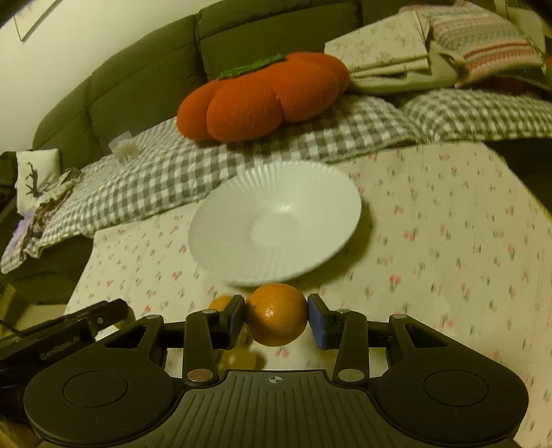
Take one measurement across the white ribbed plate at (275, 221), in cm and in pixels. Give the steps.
Physical size ≈ 20.6 cm
Opposite edges: (189, 249), (358, 196)
Size in the image = sqrt((358 - 189)^2 + (249 - 196)^2) = 177 px
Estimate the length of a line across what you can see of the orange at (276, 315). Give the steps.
Physical size ≈ 3.4 cm
Opposite edges: (276, 283), (276, 346)
Size in the image = 346 - 283 = 63 px
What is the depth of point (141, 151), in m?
0.63
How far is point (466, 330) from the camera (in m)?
0.17
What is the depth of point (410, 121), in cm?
39.8
